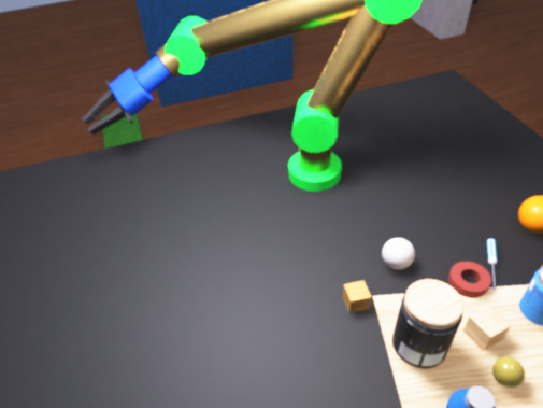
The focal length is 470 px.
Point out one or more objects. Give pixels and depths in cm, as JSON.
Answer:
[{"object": "block", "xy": [486, 327], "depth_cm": 72.2}, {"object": "cube", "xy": [356, 296], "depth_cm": 78.4}]

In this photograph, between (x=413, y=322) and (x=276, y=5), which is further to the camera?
(x=276, y=5)

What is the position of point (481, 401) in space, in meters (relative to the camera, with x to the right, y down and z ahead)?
(0.251, 0.236, 0.562)

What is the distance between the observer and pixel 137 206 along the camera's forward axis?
1.024 m

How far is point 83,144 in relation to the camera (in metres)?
2.599

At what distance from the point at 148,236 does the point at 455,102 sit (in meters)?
0.865

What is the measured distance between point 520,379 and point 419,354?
140 millimetres

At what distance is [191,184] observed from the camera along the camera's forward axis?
1068 millimetres

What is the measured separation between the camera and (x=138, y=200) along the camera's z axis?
1036mm

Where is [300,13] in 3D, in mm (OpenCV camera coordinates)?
(51, -338, 845)

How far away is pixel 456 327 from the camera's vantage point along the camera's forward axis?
654 mm

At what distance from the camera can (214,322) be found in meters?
0.799

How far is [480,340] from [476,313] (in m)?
0.042

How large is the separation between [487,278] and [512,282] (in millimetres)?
54

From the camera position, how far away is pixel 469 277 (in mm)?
848

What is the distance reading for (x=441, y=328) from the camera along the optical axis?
0.645m
